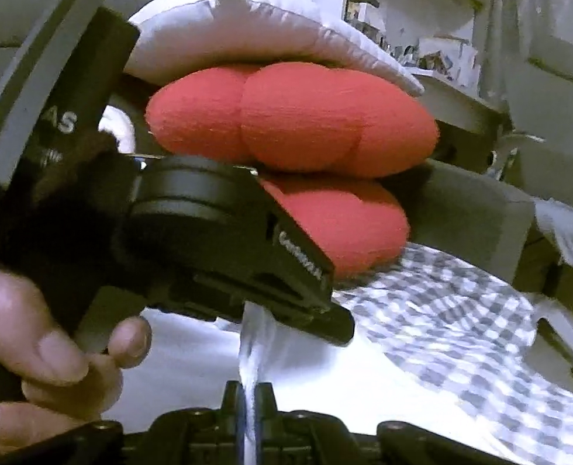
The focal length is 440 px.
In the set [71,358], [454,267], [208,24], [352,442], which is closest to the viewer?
[352,442]

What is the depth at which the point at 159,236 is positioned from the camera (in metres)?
0.123

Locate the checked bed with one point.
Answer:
[451, 321]

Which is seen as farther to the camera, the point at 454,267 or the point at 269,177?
the point at 454,267

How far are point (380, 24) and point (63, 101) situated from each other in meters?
1.369

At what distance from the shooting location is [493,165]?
135.4 cm

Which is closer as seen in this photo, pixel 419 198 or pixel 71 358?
pixel 71 358

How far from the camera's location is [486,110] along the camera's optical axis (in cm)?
137.7

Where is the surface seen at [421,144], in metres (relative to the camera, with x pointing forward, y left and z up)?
(0.488, -0.158, 0.105)

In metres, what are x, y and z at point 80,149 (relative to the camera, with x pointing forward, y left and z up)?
(0.107, 0.055, 0.024)

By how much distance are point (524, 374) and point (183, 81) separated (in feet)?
1.490

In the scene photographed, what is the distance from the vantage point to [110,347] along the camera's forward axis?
0.433 feet

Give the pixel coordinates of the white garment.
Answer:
(305,367)

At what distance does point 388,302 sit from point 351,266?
0.054 meters

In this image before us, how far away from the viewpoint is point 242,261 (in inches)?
5.37

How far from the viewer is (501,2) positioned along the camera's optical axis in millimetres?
1590

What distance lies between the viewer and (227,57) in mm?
464

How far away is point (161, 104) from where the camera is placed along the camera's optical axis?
0.465 meters

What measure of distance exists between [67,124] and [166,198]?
3.6cm
